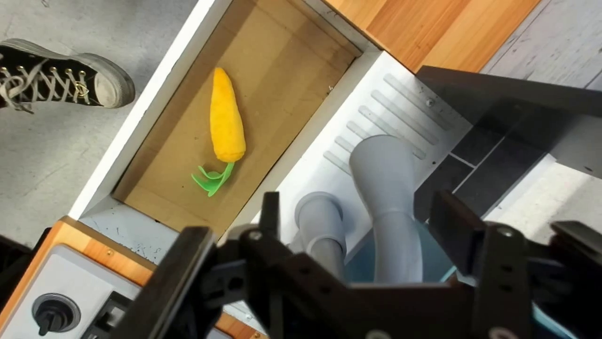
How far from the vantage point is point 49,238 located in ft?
1.178

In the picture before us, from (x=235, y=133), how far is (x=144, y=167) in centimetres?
12.9

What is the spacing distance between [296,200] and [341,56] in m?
0.184

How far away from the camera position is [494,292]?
0.268ft

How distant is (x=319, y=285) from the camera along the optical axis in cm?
8.5

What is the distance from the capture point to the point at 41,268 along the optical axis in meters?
0.357

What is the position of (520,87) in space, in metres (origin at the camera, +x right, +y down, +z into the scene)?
(0.122, -0.045, 0.191)

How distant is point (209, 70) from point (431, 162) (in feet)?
0.860

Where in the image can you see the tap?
[388, 178]

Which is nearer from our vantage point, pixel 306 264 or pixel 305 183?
pixel 306 264

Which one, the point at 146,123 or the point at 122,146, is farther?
the point at 146,123

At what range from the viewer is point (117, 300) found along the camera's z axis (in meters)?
0.366

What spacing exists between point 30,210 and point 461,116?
1095mm

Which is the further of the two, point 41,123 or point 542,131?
point 41,123

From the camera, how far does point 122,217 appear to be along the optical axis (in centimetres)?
41.7

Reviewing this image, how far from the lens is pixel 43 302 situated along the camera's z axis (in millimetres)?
361

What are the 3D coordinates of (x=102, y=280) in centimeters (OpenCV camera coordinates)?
(-20.8, 11.7, 36.3)

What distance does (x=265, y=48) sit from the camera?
394 mm
